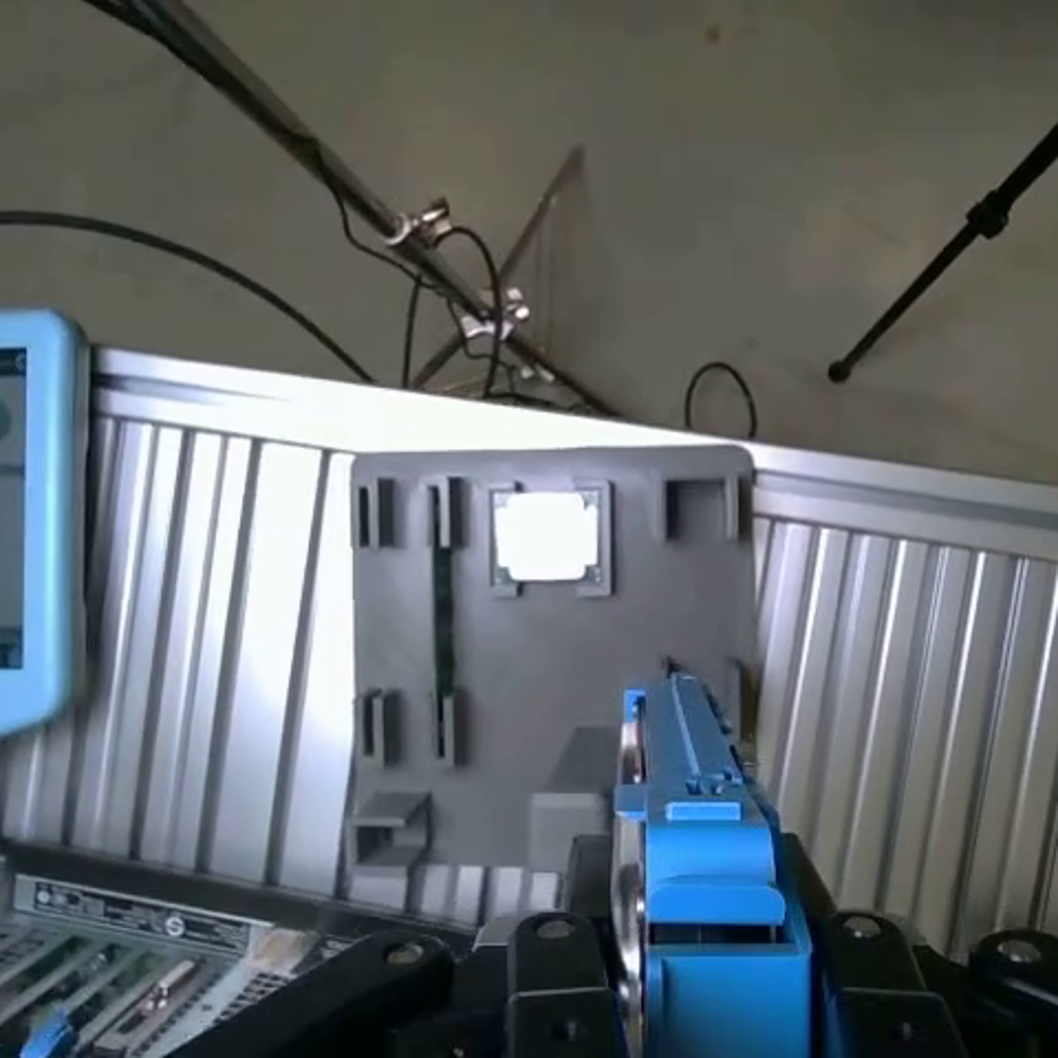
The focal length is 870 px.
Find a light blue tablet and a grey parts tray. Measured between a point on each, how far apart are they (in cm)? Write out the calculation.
Light blue tablet: at (1, 373), depth ≈ 43.9 cm
Grey parts tray: at (530, 583), depth ≈ 44.5 cm
Gap across the image ≈ 29.1 cm
Depth gap = 44.5 - 43.9 = 0.6 cm
Total distance = √(gap across the image² + depth gap²) = √(29.1² + 0.6²) = 29.1 cm
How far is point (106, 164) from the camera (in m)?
1.333
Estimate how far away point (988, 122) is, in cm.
125.3
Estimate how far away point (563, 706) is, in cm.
44.7
